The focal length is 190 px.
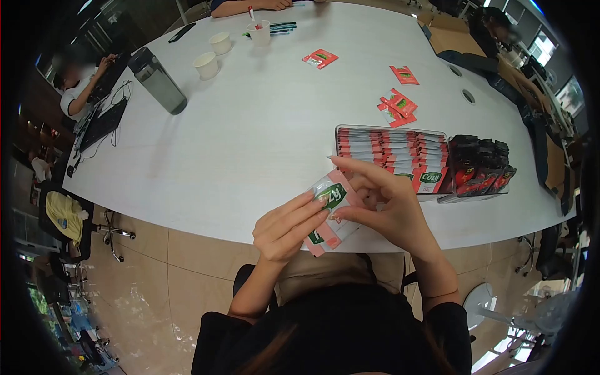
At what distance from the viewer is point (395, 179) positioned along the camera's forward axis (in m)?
0.174

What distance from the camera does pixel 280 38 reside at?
0.463 meters

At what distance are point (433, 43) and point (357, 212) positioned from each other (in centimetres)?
77.7

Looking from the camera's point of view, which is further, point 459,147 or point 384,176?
point 459,147

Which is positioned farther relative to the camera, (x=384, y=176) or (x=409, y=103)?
(x=409, y=103)

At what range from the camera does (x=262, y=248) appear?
214 millimetres

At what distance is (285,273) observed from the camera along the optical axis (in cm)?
48.6

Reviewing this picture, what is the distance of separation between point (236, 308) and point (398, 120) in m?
0.513

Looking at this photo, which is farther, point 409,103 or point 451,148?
point 409,103

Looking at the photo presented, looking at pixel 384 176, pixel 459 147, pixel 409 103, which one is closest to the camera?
pixel 384 176

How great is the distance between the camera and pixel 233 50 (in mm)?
462

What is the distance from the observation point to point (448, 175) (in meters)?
0.274

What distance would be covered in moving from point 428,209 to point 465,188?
0.287ft

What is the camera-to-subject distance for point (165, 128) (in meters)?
0.370

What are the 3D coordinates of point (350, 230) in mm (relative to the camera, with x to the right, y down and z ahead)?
(55, 51, 218)

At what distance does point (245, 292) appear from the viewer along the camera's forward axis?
0.302m

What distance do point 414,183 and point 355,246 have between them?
14.6cm

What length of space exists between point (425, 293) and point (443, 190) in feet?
0.654

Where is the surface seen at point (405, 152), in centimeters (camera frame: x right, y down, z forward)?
(15.9, -5.4, 26.6)

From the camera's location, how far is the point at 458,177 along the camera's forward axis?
10.40 inches

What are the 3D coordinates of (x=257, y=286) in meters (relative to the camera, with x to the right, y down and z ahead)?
(-0.079, 0.170, 0.290)

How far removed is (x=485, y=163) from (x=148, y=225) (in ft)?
5.657

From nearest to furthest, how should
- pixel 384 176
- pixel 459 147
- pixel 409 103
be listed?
pixel 384 176 < pixel 459 147 < pixel 409 103
